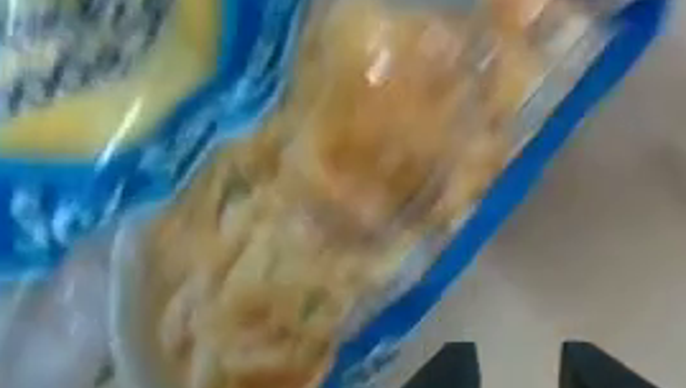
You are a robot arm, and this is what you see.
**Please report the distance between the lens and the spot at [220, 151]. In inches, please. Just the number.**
5.0

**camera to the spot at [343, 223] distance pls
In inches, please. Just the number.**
4.8

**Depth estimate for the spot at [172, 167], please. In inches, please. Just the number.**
5.0

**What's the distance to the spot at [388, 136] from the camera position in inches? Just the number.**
4.8

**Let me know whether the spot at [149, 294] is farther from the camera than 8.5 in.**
No.

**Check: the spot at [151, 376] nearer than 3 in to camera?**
No.

